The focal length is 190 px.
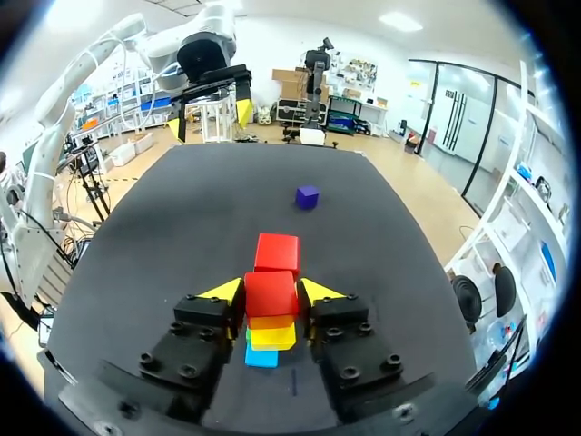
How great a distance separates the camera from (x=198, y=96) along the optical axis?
0.252 metres

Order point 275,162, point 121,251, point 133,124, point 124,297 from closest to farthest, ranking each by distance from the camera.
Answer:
point 124,297
point 121,251
point 275,162
point 133,124

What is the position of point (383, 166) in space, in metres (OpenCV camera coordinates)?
(1.558, -0.665, 2.486)

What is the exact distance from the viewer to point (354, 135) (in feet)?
11.761

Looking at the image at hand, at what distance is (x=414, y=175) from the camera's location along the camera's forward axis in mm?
2412

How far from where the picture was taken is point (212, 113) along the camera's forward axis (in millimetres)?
3275

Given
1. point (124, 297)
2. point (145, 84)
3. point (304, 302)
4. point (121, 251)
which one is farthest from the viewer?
point (145, 84)

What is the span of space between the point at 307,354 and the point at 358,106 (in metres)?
4.453

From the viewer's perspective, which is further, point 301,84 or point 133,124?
point 133,124

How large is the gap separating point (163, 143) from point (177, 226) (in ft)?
10.137

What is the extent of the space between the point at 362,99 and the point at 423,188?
266.9 centimetres

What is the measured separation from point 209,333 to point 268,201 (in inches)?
12.36

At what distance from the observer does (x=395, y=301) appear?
213 mm

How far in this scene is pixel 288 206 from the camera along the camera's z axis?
1.183 feet

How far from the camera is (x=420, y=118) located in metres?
3.078

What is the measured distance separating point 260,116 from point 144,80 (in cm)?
292.8

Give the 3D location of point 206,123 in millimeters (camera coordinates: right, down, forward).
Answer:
(-1068, -1306, 2512)

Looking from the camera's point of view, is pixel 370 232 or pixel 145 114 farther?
pixel 145 114

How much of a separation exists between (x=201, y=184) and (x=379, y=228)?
0.381 metres

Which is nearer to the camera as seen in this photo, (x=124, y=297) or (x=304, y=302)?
(x=304, y=302)

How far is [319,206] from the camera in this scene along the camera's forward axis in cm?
36.7

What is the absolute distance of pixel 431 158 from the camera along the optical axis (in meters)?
2.989

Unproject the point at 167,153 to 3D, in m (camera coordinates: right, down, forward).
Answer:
(-0.360, -0.188, 0.531)
